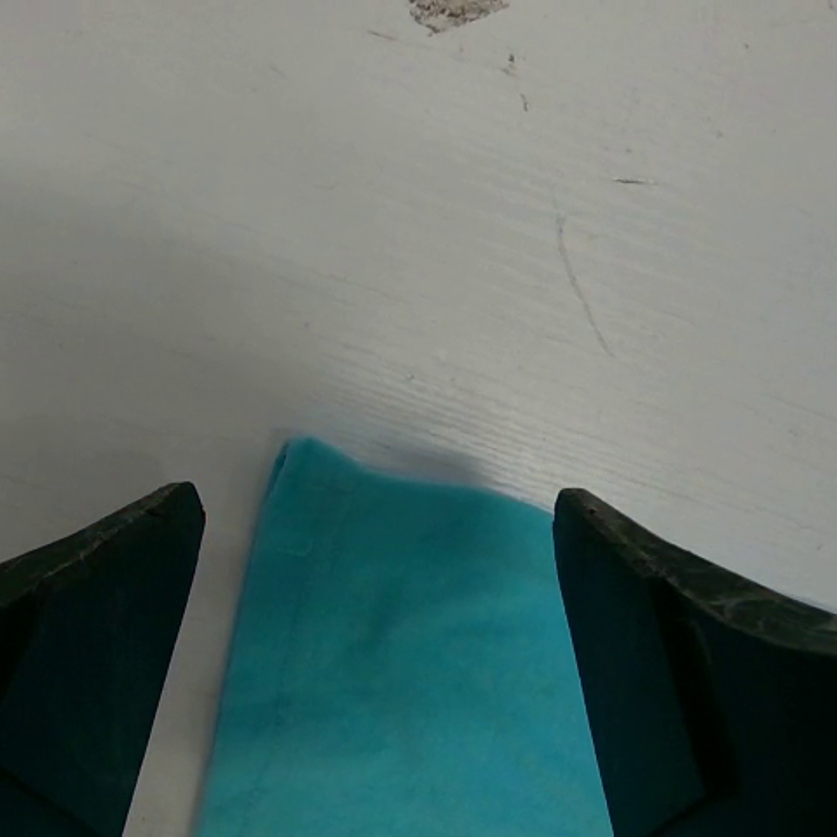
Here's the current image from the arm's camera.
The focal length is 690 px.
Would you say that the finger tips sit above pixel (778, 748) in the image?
yes

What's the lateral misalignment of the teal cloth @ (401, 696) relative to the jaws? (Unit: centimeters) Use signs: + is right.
+0.6

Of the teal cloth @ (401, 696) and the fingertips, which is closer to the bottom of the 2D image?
the teal cloth @ (401, 696)

